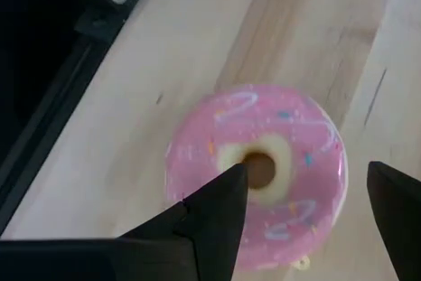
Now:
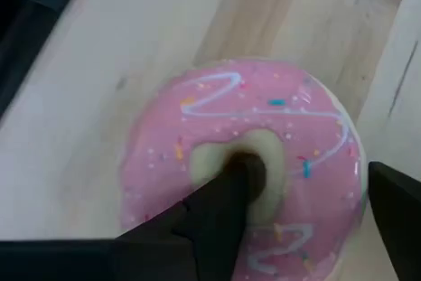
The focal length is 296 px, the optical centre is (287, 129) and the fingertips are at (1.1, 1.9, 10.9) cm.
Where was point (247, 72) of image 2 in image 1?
[263, 93]
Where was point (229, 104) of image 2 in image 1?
[249, 115]
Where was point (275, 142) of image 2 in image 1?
[282, 142]
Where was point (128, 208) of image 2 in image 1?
[172, 188]
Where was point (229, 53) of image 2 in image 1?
[244, 76]
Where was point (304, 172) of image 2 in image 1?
[306, 164]
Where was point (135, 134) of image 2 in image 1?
[179, 134]
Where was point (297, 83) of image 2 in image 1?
[298, 101]
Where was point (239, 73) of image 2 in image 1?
[257, 93]
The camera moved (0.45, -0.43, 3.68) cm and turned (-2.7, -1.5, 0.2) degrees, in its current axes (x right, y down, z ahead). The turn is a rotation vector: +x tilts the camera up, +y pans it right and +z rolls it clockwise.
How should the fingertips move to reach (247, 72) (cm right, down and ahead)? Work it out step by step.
Match in image 1: (263, 93)
Lens distortion: small
Corrected for the turn = (263, 93) rotated by (2.7, 1.5, -0.2) degrees = (270, 79)
Parallax in x = 270 − 247 = 23 px
Pixels from centre = 270 − 287 = -17 px
Depth = (focal length × move right − pixels from centre × move ahead) ÷ parallax = (296 × 0.45 − (-17) × 3.68) ÷ 23 = (133.2 − (-62.56)) ÷ 23 = 195.76 ÷ 23 = 8.5 cm
Right of the camera = (x − centre x) × depth ÷ focal length = (247 − 287) × 8.5 ÷ 296 = -1.1 cm
Down from the camera = (y − centre y) × depth ÷ focal length = (72 − 129) × 8.5 ÷ 296 = -1.6 cm
Offset = (right, down, depth) − fingertips = (-1.1, -1.6, 8.5) − (1.1, 1.9, 10.9) = (-2.2, -3.5, -2.4) cm
Between the fingers? no
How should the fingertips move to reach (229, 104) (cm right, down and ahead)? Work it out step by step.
Match in image 1: (249, 115)
Lens distortion: small
Corrected for the turn = (249, 115) rotated by (2.7, 1.5, -0.2) degrees = (257, 101)
Parallax in x = 257 − 229 = 28 px
Pixels from centre = 257 − 287 = -30 px
Depth = (focal length × move right − pixels from centre × move ahead) ÷ parallax = (296 × 0.45 − (-30) × 3.68) ÷ 28 = (133.2 − (-110.4)) ÷ 28 = 243.6 ÷ 28 = 8.7 cm
Right of the camera = (x − centre x) × depth ÷ focal length = (229 − 287) × 8.7 ÷ 296 = -1.7 cm
Down from the camera = (y − centre y) × depth ÷ focal length = (104 − 129) × 8.7 ÷ 296 = -0.7 cm
Offset = (right, down, depth) − fingertips = (-1.7, -0.7, 8.7) − (1.1, 1.9, 10.9) = (-2.8, -2.6, -2.2) cm
Between the fingers? no
